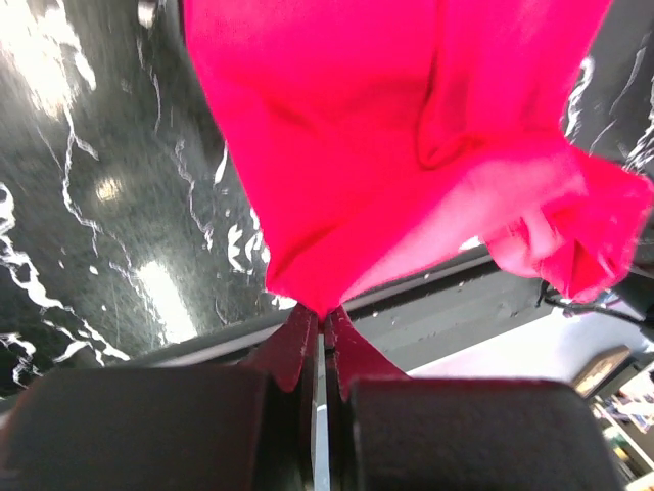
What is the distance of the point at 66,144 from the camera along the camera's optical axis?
0.171 metres

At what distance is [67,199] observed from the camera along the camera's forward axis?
0.187 m

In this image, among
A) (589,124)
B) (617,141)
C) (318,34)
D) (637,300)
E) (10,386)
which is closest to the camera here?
(318,34)

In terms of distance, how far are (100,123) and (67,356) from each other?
0.159 metres

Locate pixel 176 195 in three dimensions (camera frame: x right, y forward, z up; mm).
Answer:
(-79, 206, 28)

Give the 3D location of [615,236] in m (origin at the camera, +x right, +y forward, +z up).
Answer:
(0.146, 0.201, 0.006)

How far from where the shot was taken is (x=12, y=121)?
159 millimetres

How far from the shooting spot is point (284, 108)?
184 millimetres

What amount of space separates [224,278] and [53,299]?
0.093 m

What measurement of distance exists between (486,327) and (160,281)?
0.339 m

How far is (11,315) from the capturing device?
215 mm

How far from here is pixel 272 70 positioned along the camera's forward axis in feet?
0.576

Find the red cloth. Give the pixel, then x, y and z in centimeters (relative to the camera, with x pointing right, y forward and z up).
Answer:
[410, 133], at (4.0, 19.6, 5.7)

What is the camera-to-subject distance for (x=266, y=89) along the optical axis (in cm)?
17.9

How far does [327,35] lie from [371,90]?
0.032 meters

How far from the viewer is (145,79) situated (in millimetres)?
167

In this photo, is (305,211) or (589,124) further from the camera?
(589,124)

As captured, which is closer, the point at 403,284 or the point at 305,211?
the point at 305,211
